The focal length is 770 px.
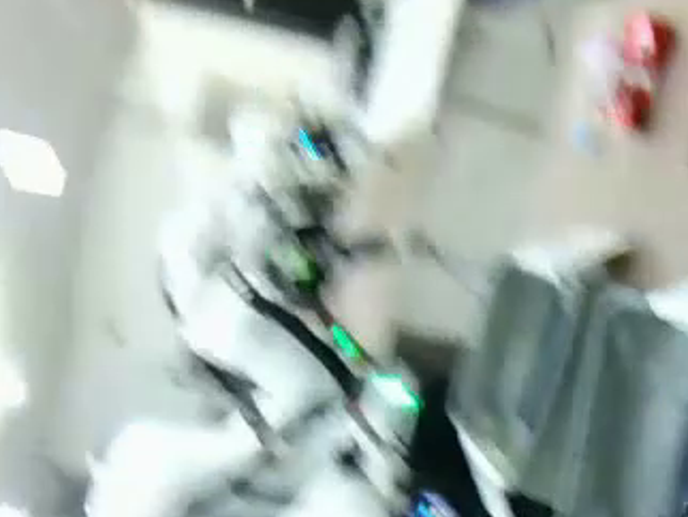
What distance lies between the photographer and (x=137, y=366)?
19.156 ft

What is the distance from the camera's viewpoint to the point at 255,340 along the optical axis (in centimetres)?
98.5

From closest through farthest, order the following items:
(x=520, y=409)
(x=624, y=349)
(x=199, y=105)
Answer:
(x=624, y=349) → (x=520, y=409) → (x=199, y=105)

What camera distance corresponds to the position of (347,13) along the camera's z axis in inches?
215.70

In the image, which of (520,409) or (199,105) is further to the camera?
(199,105)

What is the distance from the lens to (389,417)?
201.5 centimetres

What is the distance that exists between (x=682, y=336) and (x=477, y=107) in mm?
2598

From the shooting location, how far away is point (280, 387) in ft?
3.264

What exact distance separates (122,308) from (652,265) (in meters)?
5.397

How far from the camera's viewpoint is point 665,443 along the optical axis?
607 mm

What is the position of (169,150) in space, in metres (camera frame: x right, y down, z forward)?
(-1.284, -0.808, 5.607)

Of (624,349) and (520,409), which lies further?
(520,409)

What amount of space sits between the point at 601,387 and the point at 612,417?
2.9cm

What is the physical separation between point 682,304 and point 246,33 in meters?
5.336

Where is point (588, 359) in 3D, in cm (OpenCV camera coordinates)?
(22.8, 9.2, 69.4)

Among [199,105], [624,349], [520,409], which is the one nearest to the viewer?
[624,349]

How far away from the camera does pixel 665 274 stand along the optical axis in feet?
2.374

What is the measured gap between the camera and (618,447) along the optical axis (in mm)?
637

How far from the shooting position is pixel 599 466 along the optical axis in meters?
0.640

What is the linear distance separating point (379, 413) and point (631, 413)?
1.440m

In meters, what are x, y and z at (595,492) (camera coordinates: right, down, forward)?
(0.221, 0.205, 0.639)

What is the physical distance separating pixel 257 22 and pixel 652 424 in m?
5.271
